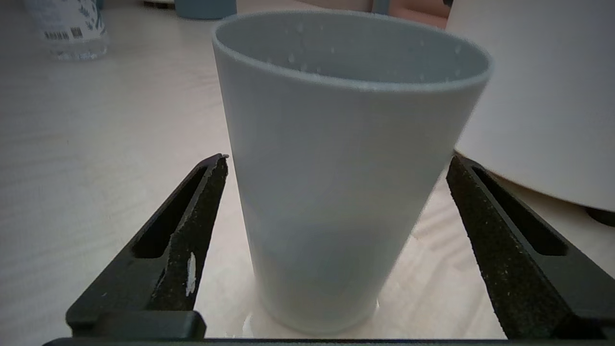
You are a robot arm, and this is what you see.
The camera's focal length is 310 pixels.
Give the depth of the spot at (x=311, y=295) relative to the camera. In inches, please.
4.9 inches.
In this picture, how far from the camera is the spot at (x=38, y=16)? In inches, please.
14.4 inches.
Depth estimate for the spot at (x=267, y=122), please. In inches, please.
3.3 inches.
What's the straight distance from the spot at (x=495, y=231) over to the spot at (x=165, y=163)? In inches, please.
9.3 inches.
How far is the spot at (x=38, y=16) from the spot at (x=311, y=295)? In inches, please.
18.4 inches.
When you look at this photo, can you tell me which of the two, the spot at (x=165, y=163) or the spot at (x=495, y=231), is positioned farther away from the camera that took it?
The spot at (x=165, y=163).
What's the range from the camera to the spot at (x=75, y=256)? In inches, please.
6.8 inches.
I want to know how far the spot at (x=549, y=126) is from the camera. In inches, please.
7.5 inches.
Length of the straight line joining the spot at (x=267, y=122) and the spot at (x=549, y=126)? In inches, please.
7.6 inches.
